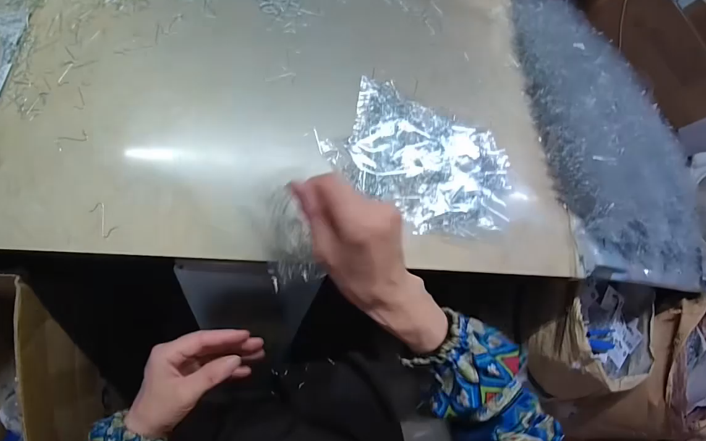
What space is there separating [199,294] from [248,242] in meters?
0.073

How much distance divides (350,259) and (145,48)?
34.0 cm

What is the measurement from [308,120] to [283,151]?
4.6 centimetres

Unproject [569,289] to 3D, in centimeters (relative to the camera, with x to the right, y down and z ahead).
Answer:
(38.5, 10.9, 58.7)

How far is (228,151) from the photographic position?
1.182 feet

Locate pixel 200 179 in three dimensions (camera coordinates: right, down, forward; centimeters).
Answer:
(-14.5, -4.2, 34.5)

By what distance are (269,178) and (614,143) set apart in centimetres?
51.6

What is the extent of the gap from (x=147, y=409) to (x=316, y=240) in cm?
21.1

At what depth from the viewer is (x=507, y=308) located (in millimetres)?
704

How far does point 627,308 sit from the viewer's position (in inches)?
27.92

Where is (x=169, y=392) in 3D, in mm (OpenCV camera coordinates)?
(-156, 146, 274)

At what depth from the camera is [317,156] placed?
0.389 m

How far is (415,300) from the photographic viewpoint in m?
0.314

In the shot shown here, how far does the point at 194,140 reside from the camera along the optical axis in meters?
0.353

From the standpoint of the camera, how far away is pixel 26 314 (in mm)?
295

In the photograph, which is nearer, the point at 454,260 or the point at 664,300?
the point at 454,260

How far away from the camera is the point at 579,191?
1.554 feet

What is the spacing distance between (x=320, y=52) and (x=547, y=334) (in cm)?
57.4

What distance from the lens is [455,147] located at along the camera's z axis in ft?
1.412
